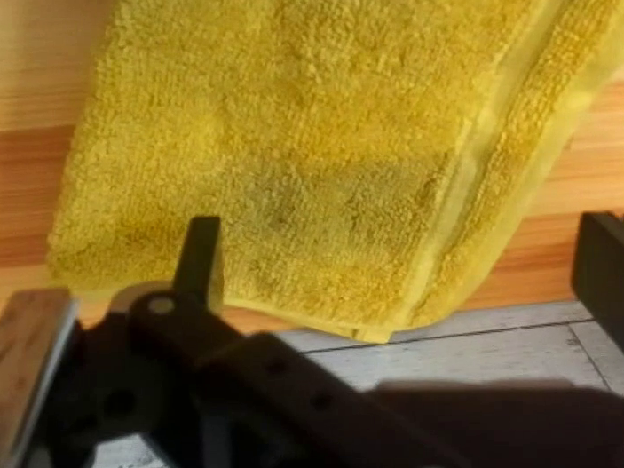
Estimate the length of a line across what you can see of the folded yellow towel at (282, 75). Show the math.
Real size: about 16.6 cm
Edge pixels: (105, 34), (568, 141)
Size in the image = sqrt((568 - 105)^2 + (141 - 34)^2) = 475 px
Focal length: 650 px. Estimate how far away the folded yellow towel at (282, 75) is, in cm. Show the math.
Depth = focal length * real size / size in the image = 650 * 16.6 / 475 = 22.7 cm
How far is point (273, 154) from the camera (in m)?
0.229
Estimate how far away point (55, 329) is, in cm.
10.4
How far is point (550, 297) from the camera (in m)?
0.293
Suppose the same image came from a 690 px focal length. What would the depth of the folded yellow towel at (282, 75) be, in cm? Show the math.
Depth = focal length * real size / size in the image = 690 * 16.6 / 475 = 24.1 cm
